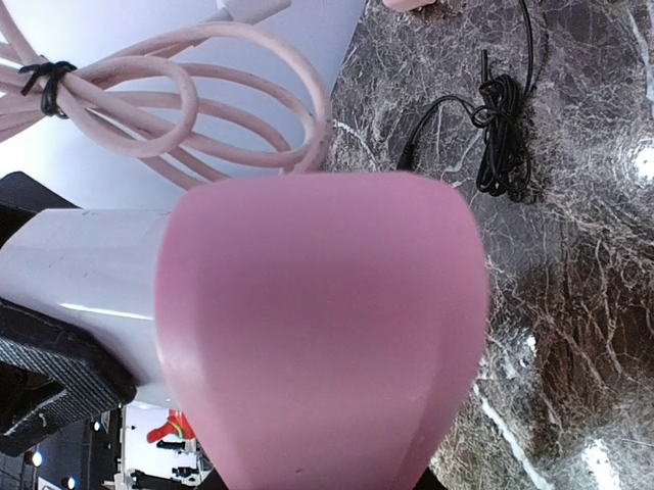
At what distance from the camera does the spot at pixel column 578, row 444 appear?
Close to 9.8 centimetres.
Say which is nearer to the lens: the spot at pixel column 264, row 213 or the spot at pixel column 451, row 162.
Looks like the spot at pixel column 264, row 213.
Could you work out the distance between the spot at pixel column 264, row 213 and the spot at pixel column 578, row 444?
About 15.3 centimetres, straight-line.
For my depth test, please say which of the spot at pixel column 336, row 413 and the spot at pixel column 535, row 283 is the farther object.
The spot at pixel column 535, row 283 is the farther one.
